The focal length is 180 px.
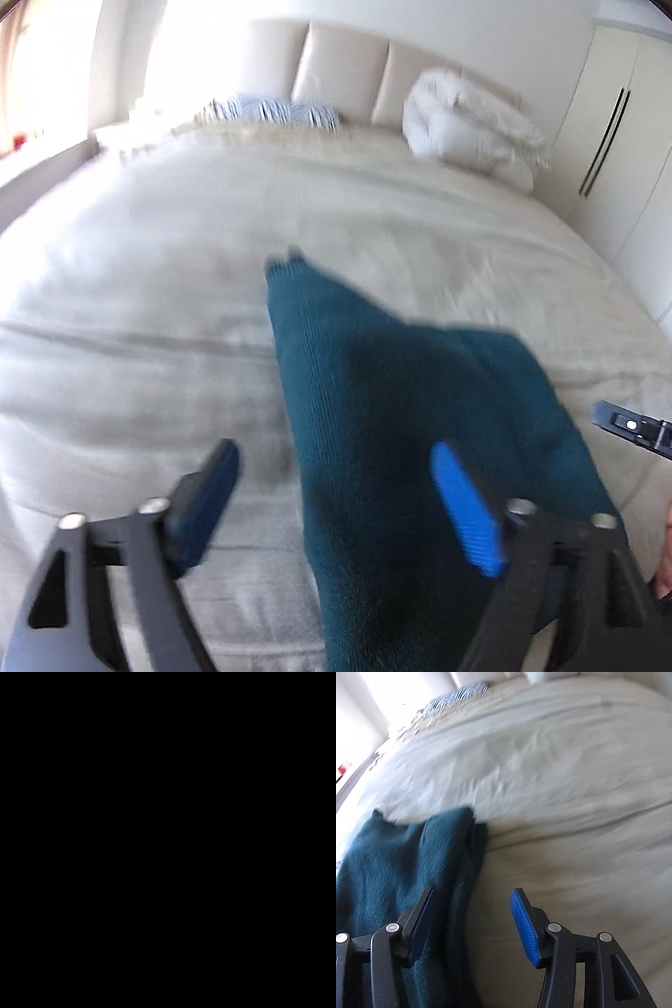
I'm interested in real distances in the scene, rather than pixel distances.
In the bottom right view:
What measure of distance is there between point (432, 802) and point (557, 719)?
1.209 ft

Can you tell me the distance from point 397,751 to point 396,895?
778 millimetres

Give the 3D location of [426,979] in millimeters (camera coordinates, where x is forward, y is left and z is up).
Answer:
(94, 51, -101)

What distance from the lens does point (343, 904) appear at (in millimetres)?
148

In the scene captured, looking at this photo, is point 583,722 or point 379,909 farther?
point 583,722

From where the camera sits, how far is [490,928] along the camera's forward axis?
157 millimetres

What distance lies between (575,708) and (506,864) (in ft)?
1.65

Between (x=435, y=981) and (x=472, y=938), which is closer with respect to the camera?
(x=435, y=981)

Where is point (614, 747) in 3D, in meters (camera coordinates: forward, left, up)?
(0.259, -0.212, 0.169)

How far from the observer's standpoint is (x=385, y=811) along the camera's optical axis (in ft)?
1.14

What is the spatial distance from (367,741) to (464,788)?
6.931ft

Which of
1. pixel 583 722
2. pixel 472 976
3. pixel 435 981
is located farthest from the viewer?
pixel 583 722

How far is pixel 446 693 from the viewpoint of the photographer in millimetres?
1223

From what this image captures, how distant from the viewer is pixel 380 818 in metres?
0.27

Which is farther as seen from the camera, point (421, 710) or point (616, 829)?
point (421, 710)

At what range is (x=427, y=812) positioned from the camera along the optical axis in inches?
11.74

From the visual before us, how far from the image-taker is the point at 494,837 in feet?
0.72

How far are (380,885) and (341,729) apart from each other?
231.6 centimetres

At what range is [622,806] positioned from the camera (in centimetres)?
19.0

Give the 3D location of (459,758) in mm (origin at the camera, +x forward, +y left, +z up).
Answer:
(380, 97, 189)

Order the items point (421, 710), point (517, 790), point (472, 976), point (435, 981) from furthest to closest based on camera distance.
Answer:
point (421, 710)
point (517, 790)
point (472, 976)
point (435, 981)

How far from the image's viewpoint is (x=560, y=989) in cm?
4.3

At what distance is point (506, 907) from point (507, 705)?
69.3cm
